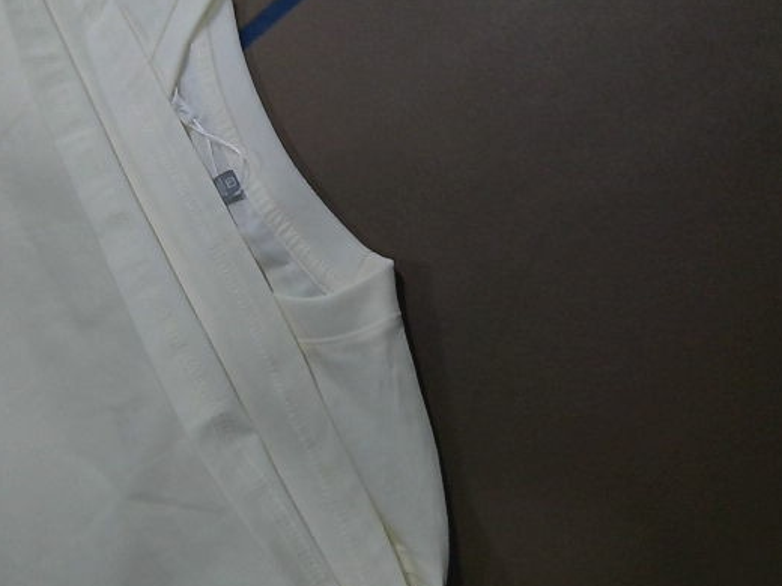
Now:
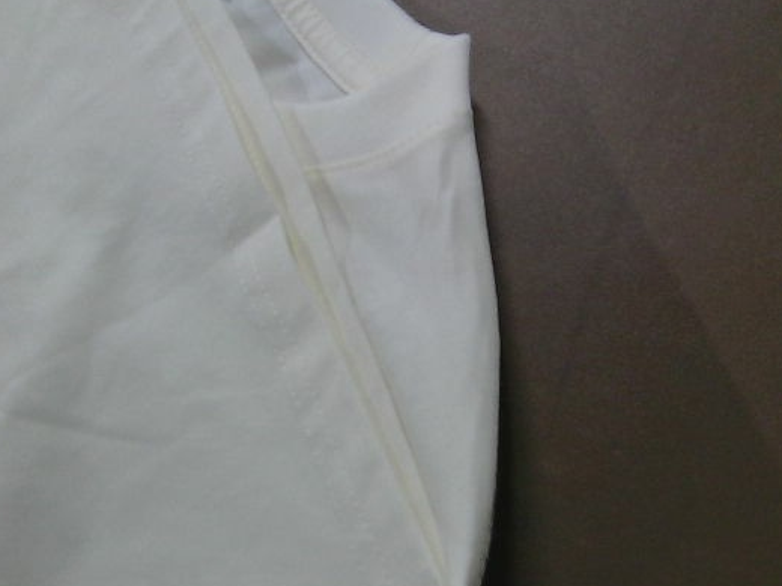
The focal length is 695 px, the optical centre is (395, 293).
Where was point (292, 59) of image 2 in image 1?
[283, 262]
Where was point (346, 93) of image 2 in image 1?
[321, 292]
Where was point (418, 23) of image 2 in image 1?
[362, 243]
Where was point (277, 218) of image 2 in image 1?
[279, 372]
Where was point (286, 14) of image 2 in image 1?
[277, 233]
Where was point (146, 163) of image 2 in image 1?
[198, 333]
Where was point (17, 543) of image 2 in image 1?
[136, 578]
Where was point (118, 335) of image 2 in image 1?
[188, 446]
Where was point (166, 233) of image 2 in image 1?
[213, 380]
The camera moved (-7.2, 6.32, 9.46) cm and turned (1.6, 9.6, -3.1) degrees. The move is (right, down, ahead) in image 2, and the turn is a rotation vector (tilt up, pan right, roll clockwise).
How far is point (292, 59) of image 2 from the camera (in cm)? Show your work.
In image 1: (283, 262)
Lens distortion: small
With the camera's turn undone = (283, 262) rotated by (-1.6, -9.6, 3.1) degrees = (161, 271)
Disparity in y = 271 - 59 = 212 px
Pixels from centre = 271 - 293 = -22 px
Depth = (focal length · move down - pixels from centre · move ahead) / disparity = (695 · 6.32 - (-22) · 9.46) / 212 = (4392.4 - (-208.12)) / 212 = 4600.52 / 212 = 21.7 cm
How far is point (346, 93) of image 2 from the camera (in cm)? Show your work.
In image 1: (321, 292)
Lens distortion: small
With the camera's turn undone = (321, 292) rotated by (-1.6, -9.6, 3.1) degrees = (200, 304)
Disparity in y = 304 - 93 = 211 px
Pixels from centre = 304 - 293 = 11 px
Depth = (focal length · move down - pixels from centre · move ahead) / disparity = (695 · 6.32 - 11 · 9.46) / 211 = (4392.4 - 104.06) / 211 = 4288.34 / 211 = 20.3 cm
